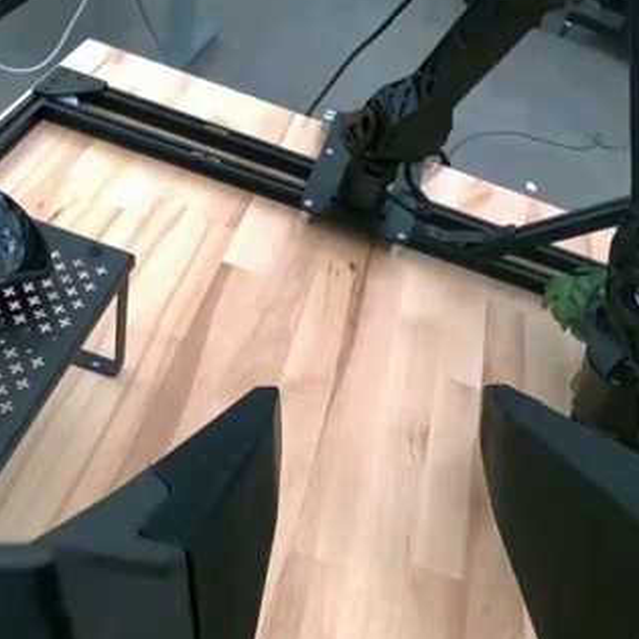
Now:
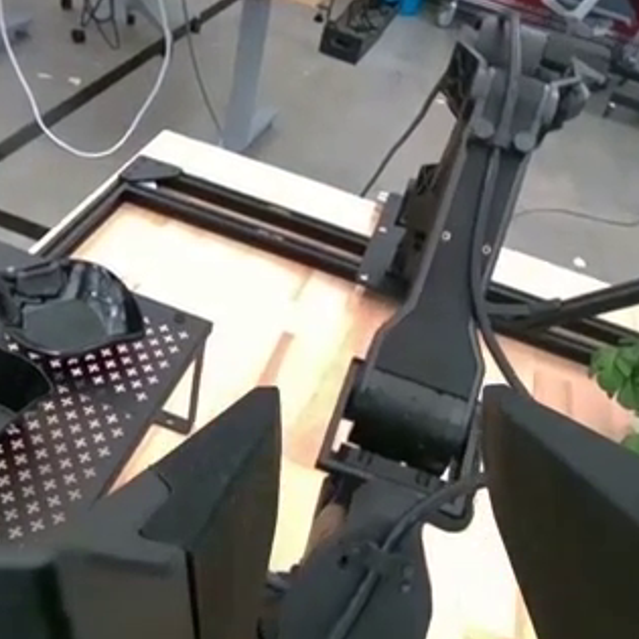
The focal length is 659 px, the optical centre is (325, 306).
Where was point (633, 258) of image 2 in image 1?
[586, 183]
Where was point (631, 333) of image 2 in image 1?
[587, 262]
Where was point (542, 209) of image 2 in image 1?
[494, 132]
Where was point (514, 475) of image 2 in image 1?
on the gripper
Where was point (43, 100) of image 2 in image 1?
out of view
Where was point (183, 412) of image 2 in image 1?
[109, 353]
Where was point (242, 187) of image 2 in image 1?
[176, 104]
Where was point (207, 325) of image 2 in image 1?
[129, 258]
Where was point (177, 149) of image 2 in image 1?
[102, 60]
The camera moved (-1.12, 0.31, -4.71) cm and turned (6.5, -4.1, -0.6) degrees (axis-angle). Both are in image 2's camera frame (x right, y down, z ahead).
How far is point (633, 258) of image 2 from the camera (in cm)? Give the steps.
Same point in image 1: (586, 183)
Lens distortion: small
With the camera's turn undone = (586, 183) rotated by (-6.5, 4.1, 0.6) degrees = (639, 259)
Shift in x = 639 − 633 = 6 px, too small to triangulate
Estimated depth ≈ 259.8 cm
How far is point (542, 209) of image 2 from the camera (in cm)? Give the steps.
Same point in image 1: (494, 132)
Lens distortion: small
With the camera's turn undone = (494, 132) rotated by (-6.5, 4.1, 0.6) degrees = (542, 209)
Shift in x = 542 − 542 = 0 px, too small to triangulate
Estimated depth ≈ 270.6 cm
